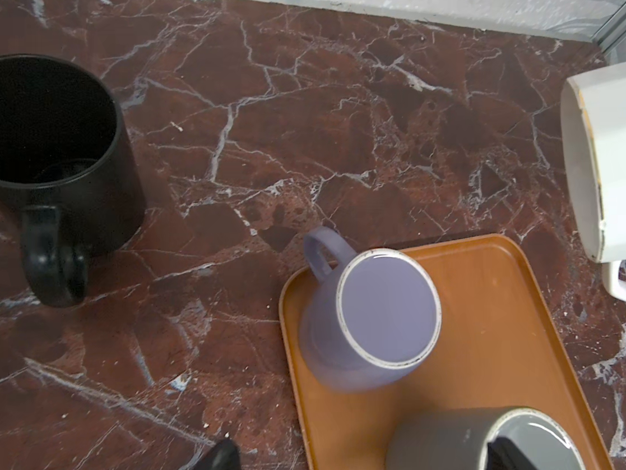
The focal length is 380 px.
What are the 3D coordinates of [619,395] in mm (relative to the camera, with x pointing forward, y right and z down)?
(354, 326, 159)

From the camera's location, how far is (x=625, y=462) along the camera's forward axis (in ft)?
1.068

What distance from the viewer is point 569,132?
0.173 metres

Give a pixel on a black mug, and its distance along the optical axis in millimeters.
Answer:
(37,153), 293 millimeters

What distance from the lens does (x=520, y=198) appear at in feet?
1.401

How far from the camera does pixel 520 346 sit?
345 mm

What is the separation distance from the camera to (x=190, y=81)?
1.240ft

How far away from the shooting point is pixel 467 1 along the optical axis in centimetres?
55.0

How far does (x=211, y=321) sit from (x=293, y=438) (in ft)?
0.332

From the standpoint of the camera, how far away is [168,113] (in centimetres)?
35.9

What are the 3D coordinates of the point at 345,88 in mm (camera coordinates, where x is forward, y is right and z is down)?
(425, 40, -153)

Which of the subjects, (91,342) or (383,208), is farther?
(383,208)

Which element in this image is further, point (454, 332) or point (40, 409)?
point (454, 332)

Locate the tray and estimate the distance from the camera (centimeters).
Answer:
(499,318), 35.2 centimeters

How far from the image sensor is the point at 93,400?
26.3 cm

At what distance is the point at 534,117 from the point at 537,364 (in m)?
0.329

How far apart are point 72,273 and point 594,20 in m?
0.861

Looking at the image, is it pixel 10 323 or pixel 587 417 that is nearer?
pixel 10 323

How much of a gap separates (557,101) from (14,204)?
0.630 meters
